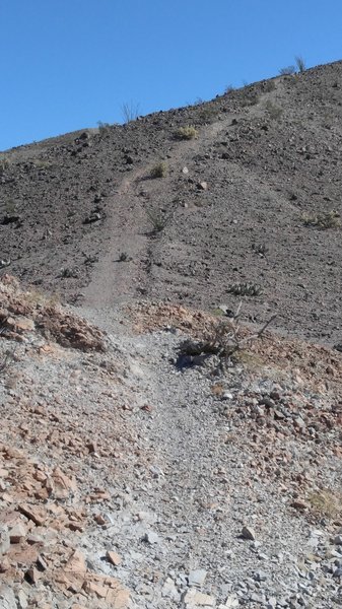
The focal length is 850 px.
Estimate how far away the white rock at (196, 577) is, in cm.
584.8
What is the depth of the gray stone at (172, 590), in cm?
560.2
